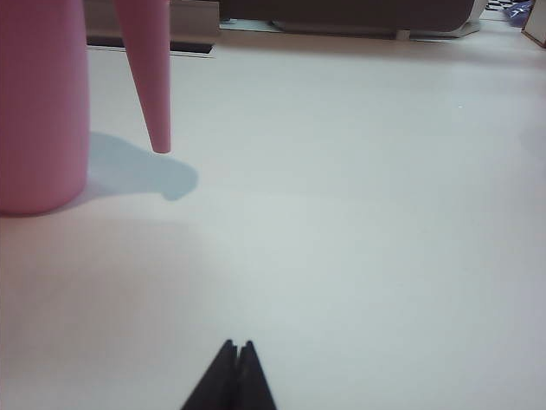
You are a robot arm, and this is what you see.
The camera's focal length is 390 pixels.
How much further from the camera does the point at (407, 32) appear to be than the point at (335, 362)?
0.488 metres behind.
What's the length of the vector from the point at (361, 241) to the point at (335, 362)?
I get 0.103 metres.
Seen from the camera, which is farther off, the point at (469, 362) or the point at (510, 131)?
the point at (510, 131)
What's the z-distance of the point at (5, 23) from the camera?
Somewhere near 0.215 metres.
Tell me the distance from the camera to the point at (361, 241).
Its depth is about 0.295 metres.
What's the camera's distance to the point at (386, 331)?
That's 0.235 metres.
